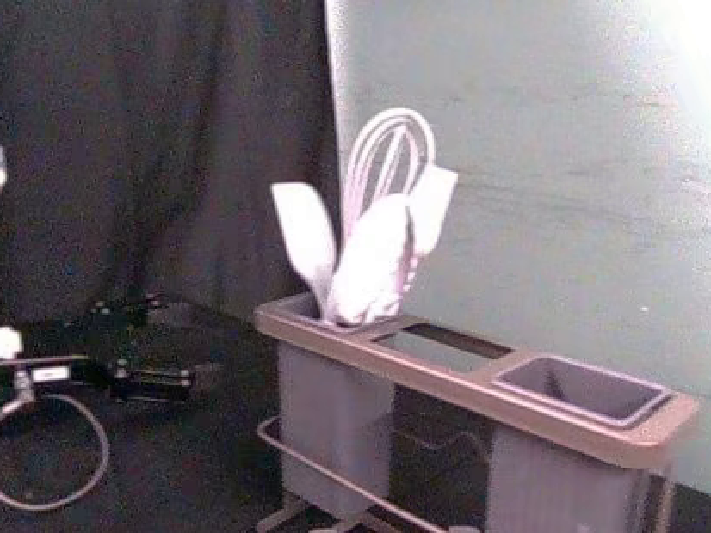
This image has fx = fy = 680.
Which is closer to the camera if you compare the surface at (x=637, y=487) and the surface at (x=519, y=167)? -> The surface at (x=637, y=487)
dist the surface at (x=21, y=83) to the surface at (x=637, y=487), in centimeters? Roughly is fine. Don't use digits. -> Eighty-one centimetres
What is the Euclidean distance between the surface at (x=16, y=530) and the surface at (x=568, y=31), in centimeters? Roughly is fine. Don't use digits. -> Seventy-five centimetres
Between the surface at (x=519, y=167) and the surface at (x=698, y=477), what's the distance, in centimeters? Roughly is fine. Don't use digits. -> Forty-four centimetres
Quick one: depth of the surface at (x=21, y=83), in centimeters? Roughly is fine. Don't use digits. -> Eighty-two centimetres
